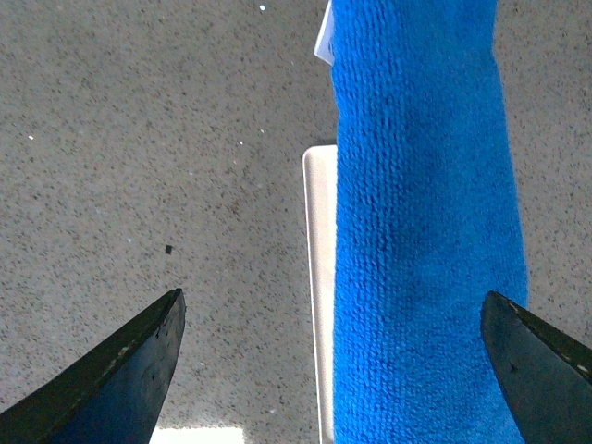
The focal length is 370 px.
distance camera to pixel [262, 153]: 30cm
measured depth of pixel [25, 20]: 32cm
pixel [533, 88] depth (from camera): 29cm
